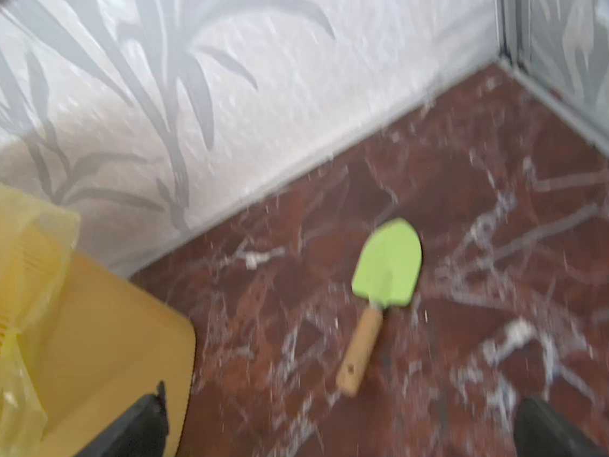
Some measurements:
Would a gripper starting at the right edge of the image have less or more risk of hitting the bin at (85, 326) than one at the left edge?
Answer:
less
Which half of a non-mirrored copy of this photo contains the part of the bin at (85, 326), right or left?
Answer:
left
